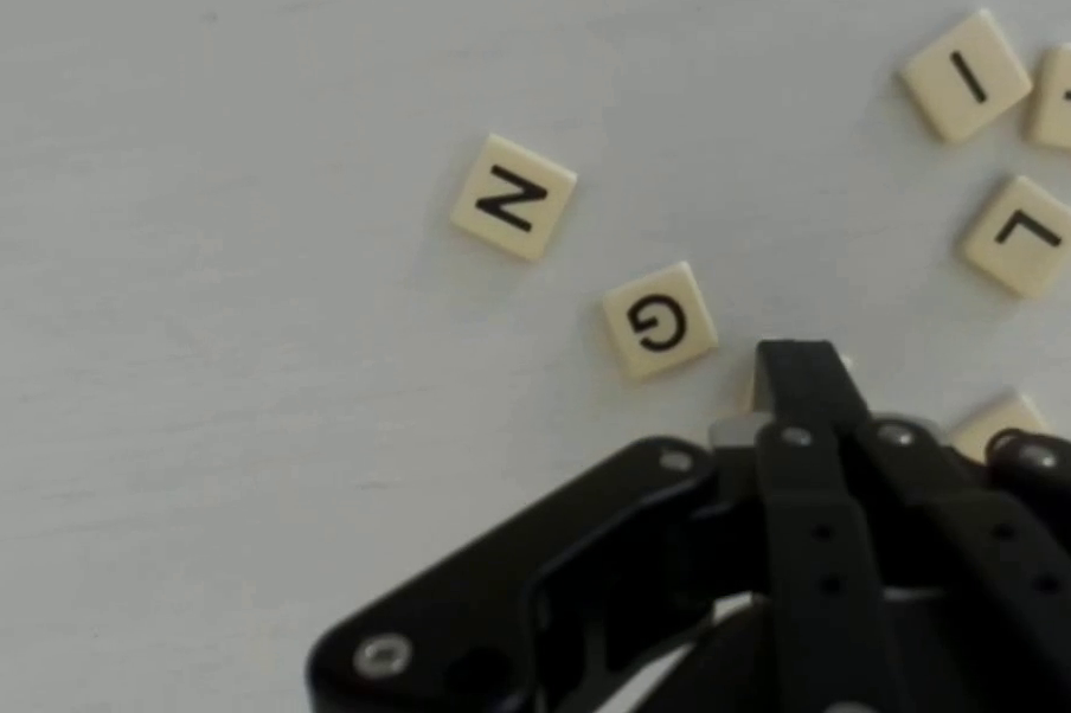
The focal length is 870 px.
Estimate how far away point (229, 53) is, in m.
0.160
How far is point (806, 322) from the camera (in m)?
0.174
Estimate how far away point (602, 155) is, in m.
0.165
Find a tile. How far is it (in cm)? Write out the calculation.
Position in the image: (963, 75)
Opposite edges: (922, 109), (1011, 48)
Size in the image = √((1011 - 922)² + (109 - 48)²) = 108 px
Actual size ≈ 1.9 cm
Distance from the camera = focal length · actual size / size in the image = 870 · 1.9 / 108 = 15.3 cm
